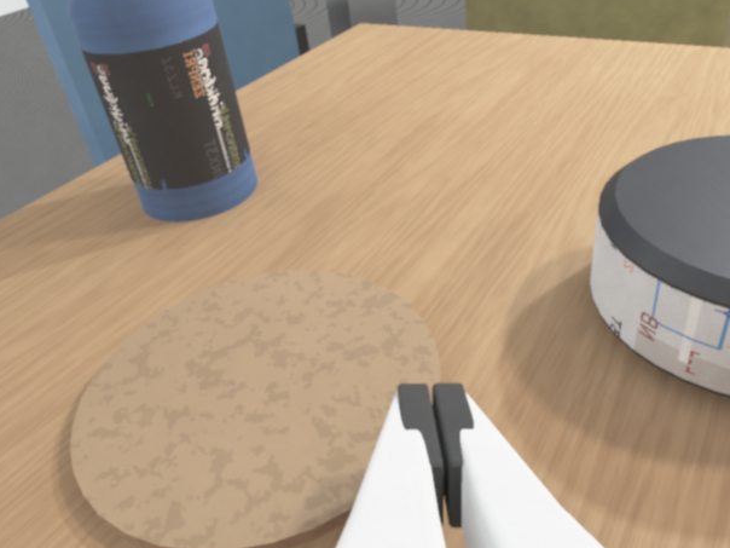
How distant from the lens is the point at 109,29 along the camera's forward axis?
213 mm

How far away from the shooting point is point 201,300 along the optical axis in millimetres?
207

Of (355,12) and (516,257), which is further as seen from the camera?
(355,12)

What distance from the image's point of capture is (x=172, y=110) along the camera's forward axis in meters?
0.230

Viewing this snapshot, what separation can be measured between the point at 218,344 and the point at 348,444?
0.186 feet

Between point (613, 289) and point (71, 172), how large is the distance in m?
2.286

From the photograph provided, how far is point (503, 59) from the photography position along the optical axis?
0.364 m

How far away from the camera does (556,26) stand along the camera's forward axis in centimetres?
131.4

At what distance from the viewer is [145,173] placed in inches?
9.72

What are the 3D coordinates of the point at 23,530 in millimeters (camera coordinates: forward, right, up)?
(151, -79, -59)

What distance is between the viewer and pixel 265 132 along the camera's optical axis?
32.0cm

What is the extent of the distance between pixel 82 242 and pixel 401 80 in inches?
7.58

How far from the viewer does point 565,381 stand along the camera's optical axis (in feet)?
0.541

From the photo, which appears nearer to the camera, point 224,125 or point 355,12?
point 224,125

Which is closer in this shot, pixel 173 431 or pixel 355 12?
pixel 173 431

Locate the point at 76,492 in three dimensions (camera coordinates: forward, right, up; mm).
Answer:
(158, -70, -53)
